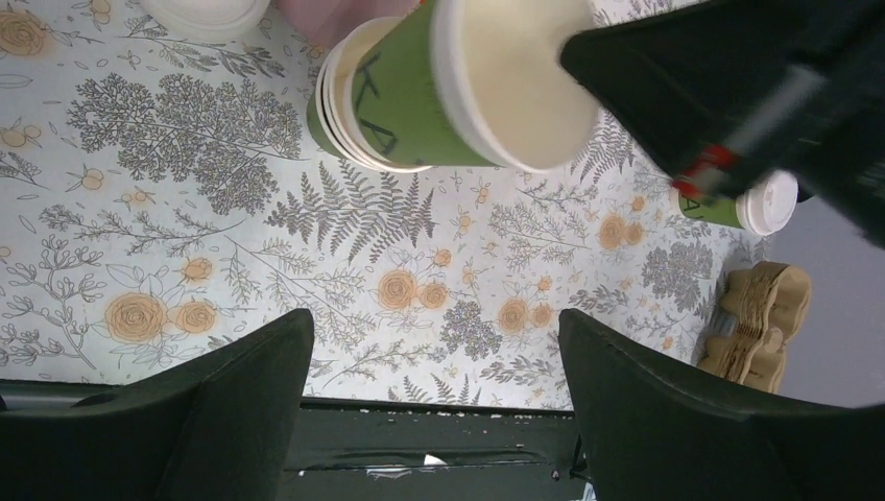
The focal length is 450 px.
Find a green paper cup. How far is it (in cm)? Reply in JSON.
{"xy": [465, 98], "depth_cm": 15.4}
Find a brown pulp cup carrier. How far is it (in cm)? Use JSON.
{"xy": [766, 297], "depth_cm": 62.0}
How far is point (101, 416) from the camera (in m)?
0.057
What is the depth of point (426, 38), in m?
0.165
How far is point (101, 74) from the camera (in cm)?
31.1
